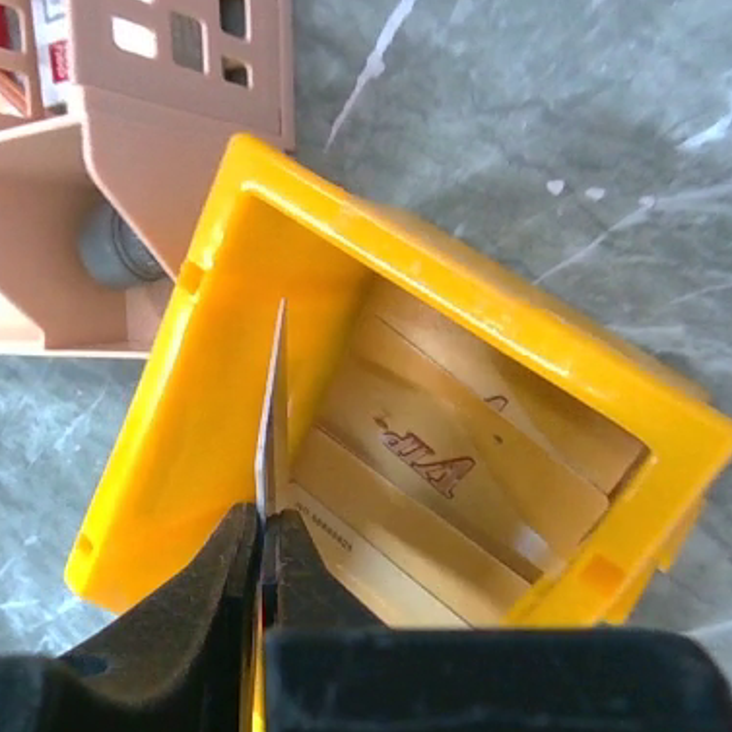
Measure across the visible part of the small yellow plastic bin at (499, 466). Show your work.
Physical size: about 12.2 cm
Edges: (152, 359), (636, 601)
Size in pixels = sqrt((636 - 152)^2 + (601 - 359)^2) = 541 px
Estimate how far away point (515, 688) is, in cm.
3.3
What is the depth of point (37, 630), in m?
0.376
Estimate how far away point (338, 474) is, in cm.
24.3
